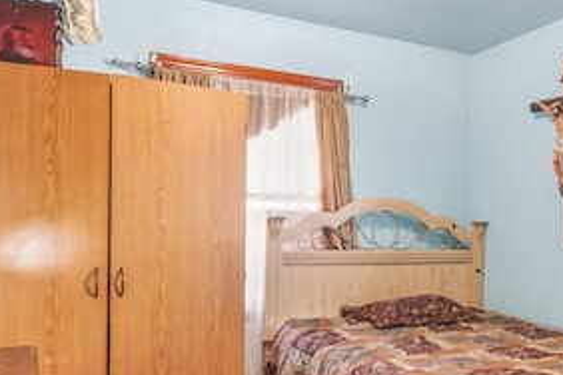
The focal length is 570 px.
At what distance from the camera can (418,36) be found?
12.7 ft

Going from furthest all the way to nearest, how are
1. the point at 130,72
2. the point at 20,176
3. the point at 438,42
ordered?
the point at 438,42, the point at 130,72, the point at 20,176

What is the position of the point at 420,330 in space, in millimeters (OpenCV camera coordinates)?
(785, 802, 3086)

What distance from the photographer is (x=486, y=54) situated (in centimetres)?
405

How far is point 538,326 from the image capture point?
322 centimetres

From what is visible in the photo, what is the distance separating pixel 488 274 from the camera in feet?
12.6

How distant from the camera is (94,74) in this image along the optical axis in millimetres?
2649

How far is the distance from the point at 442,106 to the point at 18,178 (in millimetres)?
2776

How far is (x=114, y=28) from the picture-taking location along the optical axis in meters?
3.31

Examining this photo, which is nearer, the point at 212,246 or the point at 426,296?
the point at 212,246

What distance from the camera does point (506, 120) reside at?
12.5 ft

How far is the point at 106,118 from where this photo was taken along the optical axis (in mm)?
2671

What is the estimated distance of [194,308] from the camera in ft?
8.97

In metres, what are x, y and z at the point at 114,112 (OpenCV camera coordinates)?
(-0.71, -0.32, 2.68)

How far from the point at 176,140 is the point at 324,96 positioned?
1.22m

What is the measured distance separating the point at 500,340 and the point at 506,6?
1913 mm

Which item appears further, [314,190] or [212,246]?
[314,190]

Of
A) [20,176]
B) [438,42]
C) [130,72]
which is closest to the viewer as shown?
[20,176]

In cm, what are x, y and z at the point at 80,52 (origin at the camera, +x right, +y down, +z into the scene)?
(-102, -69, 324)

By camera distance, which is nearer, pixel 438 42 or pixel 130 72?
pixel 130 72

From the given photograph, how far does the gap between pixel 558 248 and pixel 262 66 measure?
2118 millimetres

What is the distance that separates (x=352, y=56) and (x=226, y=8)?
86 centimetres

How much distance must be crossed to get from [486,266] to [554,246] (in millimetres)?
628
